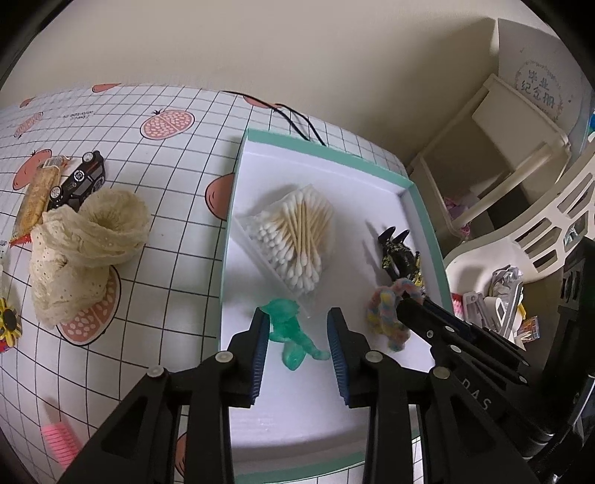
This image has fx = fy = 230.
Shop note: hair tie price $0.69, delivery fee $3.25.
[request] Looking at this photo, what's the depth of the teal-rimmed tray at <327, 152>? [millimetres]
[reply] I'd estimate 237 mm.
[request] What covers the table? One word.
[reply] Tablecloth
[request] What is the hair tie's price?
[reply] $0.69
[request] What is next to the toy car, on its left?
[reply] A packaged snack
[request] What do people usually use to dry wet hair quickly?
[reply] A hair dryer
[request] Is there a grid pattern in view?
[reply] Yes, on the table covering
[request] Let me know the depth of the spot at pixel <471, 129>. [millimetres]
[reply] It's about 320 mm away.
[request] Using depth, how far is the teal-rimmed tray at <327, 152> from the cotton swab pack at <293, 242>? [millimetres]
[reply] Estimated: 133 mm.
